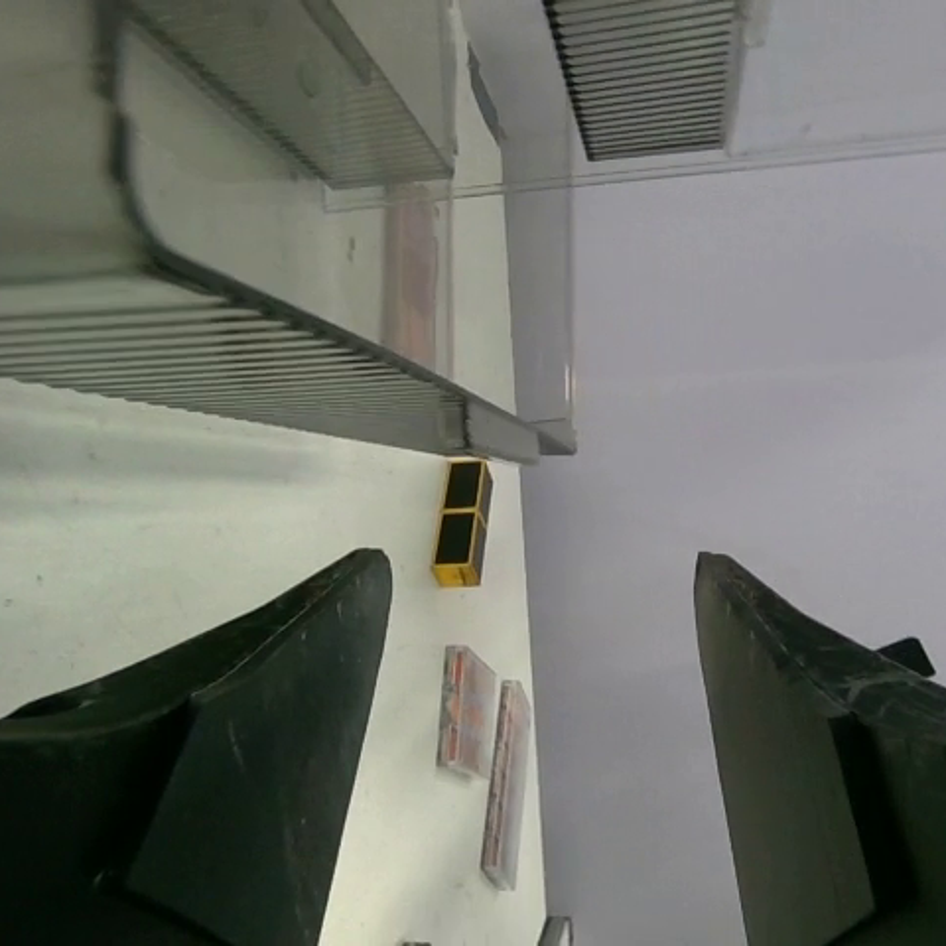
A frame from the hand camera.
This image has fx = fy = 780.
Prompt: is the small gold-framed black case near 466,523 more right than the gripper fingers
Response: no

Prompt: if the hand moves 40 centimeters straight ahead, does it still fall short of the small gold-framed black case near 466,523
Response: no

